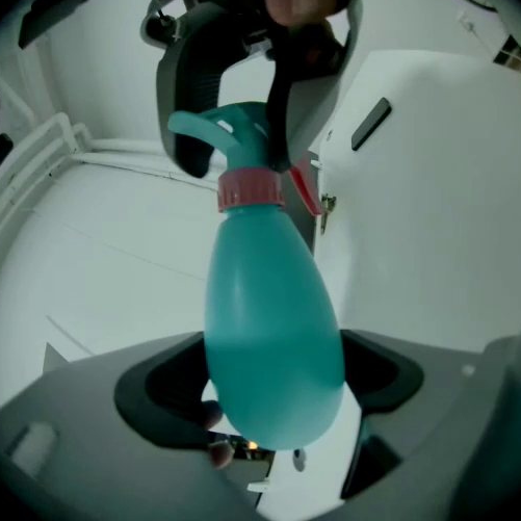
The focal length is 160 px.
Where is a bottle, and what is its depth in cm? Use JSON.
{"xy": [271, 333], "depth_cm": 6.0}
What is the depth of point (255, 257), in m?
0.07
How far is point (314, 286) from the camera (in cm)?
7.4
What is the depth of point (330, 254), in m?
0.39
